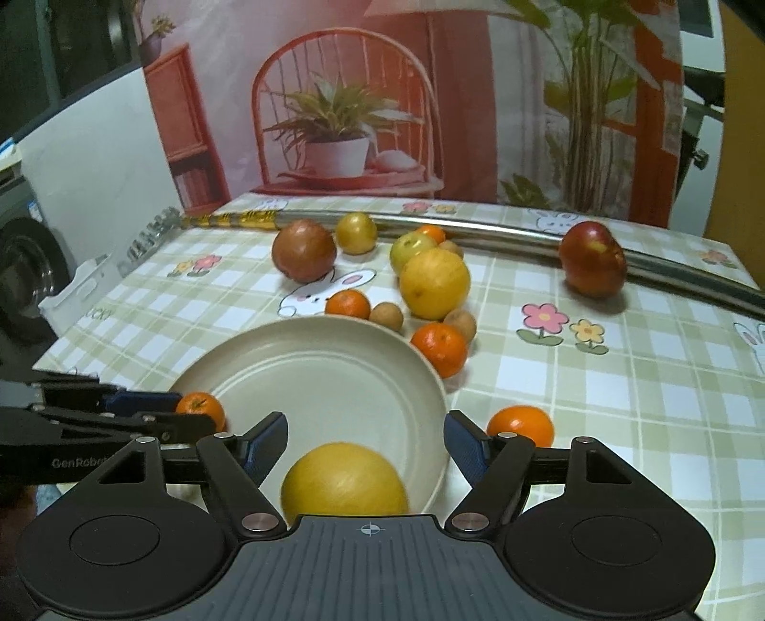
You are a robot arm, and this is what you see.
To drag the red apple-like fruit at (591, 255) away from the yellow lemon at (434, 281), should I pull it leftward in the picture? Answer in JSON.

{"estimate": "no"}

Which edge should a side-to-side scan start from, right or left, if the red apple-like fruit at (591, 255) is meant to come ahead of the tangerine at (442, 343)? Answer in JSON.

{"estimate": "right"}

